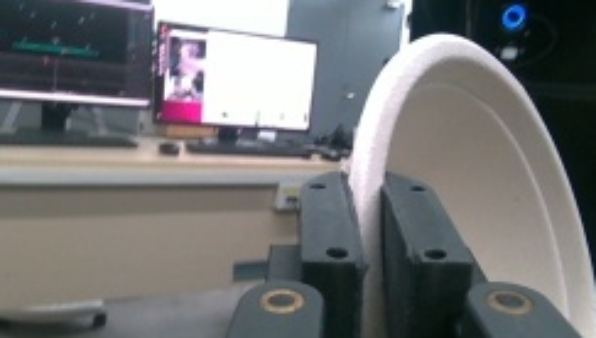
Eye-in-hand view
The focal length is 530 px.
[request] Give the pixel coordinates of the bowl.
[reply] (486, 199)
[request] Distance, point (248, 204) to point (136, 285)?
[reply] Best guess: 0.42 m.
